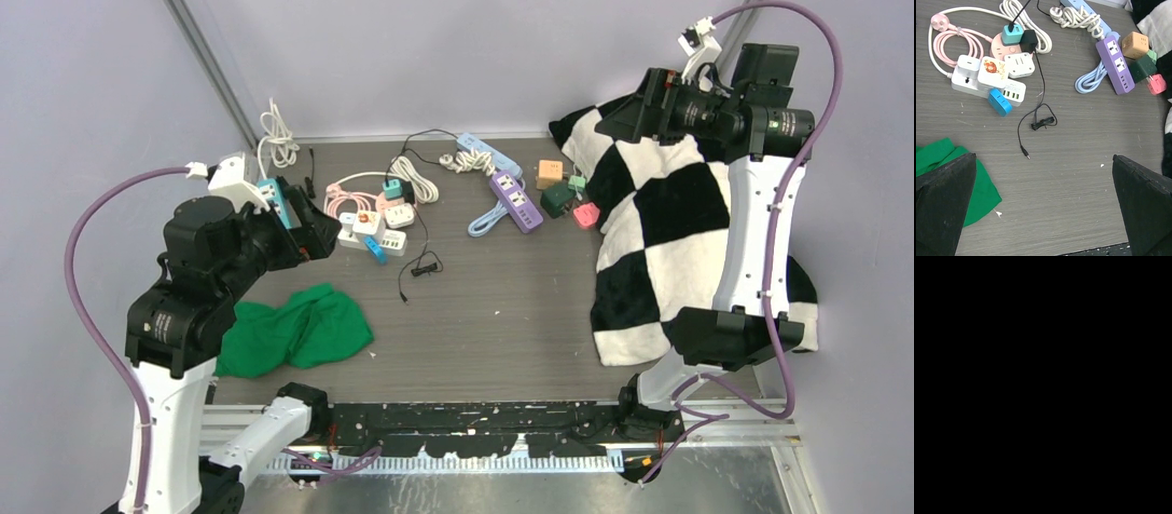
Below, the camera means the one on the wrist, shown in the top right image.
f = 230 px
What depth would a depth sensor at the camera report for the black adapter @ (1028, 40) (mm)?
518
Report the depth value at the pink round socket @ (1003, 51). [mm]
541
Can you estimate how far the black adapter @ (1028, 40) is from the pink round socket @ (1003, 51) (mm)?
67
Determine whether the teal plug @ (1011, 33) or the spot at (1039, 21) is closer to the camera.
teal plug @ (1011, 33)
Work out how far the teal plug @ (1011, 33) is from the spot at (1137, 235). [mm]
492
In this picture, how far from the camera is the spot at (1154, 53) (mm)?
724
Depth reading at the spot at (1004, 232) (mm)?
476
